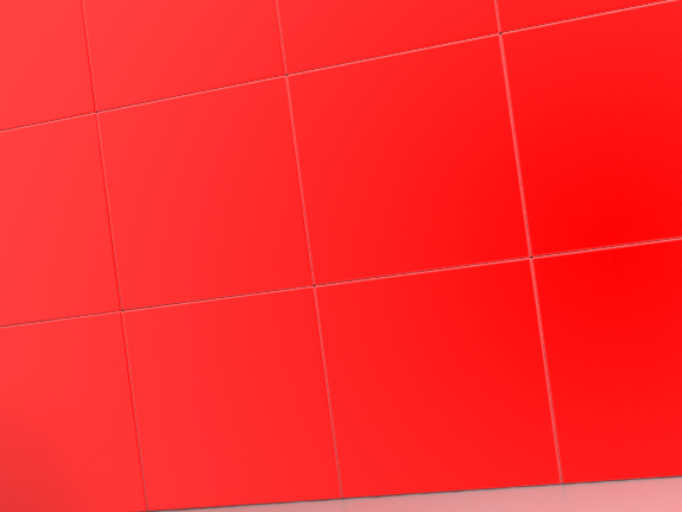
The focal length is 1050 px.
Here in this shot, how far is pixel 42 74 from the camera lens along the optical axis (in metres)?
2.63

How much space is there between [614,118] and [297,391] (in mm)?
939

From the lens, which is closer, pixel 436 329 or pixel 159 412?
pixel 436 329

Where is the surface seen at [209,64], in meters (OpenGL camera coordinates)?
(-0.32, 0.46, -2.52)

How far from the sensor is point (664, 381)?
2273mm

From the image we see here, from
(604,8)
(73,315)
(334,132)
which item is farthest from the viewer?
(73,315)

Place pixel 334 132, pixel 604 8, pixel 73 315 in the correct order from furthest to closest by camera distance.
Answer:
pixel 73 315 > pixel 334 132 > pixel 604 8

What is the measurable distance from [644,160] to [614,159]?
60 mm

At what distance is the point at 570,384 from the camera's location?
2.32 m

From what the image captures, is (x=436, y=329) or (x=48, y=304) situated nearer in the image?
(x=436, y=329)

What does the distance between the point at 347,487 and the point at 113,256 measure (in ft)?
2.64

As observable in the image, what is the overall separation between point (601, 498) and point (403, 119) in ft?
3.02

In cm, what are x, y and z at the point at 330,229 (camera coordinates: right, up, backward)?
(-2, 6, -245)

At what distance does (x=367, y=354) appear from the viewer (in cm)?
243

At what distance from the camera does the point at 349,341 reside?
2441 millimetres

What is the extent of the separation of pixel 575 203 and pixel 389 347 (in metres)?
0.52

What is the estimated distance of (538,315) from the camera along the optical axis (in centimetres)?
234

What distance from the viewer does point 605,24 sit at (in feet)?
7.53

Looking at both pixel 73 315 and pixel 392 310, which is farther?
pixel 73 315

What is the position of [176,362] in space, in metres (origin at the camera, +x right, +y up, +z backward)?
(-0.40, -0.26, -2.55)

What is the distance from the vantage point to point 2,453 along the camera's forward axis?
2.67 metres

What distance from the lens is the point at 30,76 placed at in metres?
2.64

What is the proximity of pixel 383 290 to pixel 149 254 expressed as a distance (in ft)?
1.94
